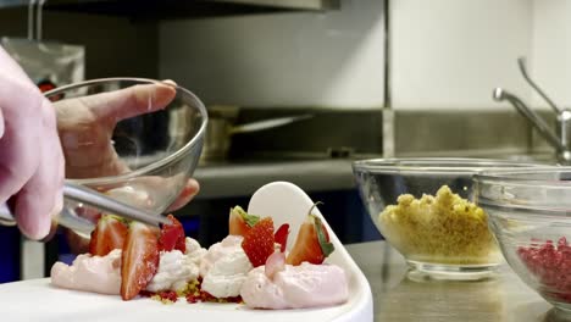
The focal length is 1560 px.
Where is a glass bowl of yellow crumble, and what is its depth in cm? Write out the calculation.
Location: (433, 214)
Edges: (362, 160), (494, 267)
Size in the image = sqrt((494 - 362)**2 + (267 - 160)**2) = 170 px
Real size ~ 12.5 cm
Distance = focal length * real size / size in the image = 1560 * 12.5 / 170 = 114.7 cm
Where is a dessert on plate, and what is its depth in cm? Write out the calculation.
Location: (212, 267)
Edges: (56, 262), (344, 272)
Size in the image = sqrt((344 - 56)**2 + (272 - 262)**2) = 288 px
Real size ~ 18.3 cm
Distance = focal length * real size / size in the image = 1560 * 18.3 / 288 = 99.1 cm
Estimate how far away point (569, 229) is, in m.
0.971
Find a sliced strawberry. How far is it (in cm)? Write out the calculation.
Location: (138, 260)
Edges: (129, 299), (144, 225)
Size in the image = sqrt((144 - 129)**2 + (299 - 225)**2) = 76 px
Real size ~ 4.8 cm
Distance = focal length * real size / size in the image = 1560 * 4.8 / 76 = 98.5 cm
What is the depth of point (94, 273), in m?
0.985
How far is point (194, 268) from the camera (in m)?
1.003
